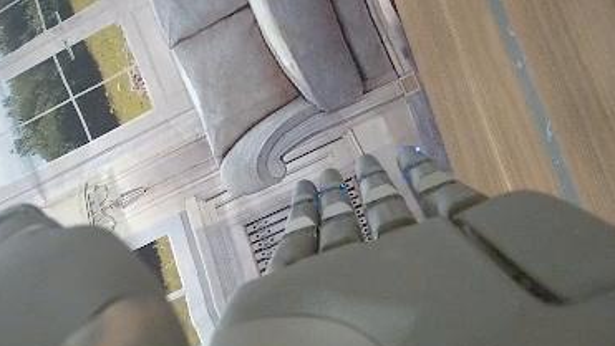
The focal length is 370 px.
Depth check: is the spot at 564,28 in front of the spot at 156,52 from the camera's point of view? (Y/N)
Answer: Y.
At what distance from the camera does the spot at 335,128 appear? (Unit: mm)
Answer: 558 millimeters.
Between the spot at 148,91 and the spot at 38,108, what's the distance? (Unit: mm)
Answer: 197 millimeters.
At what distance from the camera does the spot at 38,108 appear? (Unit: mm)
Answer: 599 millimeters.
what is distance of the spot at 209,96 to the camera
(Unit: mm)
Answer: 582 millimeters.
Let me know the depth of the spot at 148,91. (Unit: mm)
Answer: 588 millimeters.
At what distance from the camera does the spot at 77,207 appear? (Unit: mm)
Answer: 598 millimeters.
